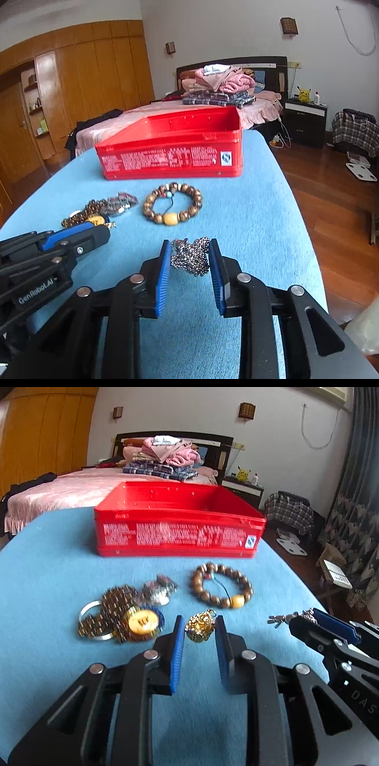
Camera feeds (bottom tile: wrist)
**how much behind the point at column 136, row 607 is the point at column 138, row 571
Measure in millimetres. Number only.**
56

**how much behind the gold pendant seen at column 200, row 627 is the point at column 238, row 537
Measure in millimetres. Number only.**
129

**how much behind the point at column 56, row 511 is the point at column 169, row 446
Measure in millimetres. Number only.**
733

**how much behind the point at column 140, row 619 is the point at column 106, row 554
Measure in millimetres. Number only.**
77

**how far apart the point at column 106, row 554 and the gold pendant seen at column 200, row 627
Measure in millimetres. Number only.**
175

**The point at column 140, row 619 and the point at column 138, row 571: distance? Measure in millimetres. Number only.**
81

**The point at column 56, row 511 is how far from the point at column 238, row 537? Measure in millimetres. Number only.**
467

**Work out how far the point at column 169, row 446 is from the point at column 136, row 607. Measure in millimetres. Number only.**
1390

